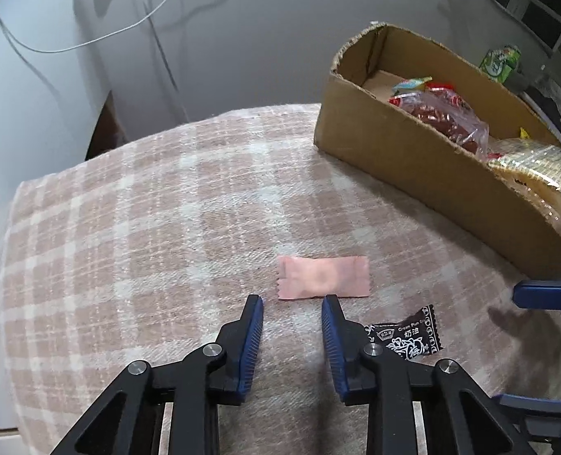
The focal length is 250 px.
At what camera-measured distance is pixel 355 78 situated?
18.4cm

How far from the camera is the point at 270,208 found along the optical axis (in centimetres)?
14.6

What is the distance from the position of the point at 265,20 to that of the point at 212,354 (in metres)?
0.58

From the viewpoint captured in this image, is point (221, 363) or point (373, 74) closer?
point (221, 363)

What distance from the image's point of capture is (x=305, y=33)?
441 mm

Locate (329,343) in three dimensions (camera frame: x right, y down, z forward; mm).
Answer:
(20, 48, 95)

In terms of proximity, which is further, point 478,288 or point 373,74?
point 373,74

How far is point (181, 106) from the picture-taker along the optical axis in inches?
21.50

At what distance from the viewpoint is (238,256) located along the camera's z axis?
5.25 inches

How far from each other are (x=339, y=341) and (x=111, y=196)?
0.17 meters

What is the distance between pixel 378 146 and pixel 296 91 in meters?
0.56

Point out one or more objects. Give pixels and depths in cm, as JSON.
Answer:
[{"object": "pink candy", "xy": [324, 277], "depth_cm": 13.0}, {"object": "cardboard box", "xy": [441, 178], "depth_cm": 12.0}, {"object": "plaid cloth", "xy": [154, 227], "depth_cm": 13.8}]

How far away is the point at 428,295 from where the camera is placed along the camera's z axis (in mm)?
127

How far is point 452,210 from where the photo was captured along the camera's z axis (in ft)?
0.45

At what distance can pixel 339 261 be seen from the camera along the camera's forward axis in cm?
13.4

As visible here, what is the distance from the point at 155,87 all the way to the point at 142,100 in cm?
4.8

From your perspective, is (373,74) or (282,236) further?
(373,74)

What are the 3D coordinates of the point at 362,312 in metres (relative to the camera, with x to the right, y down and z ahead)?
(0.043, 0.045, 0.123)
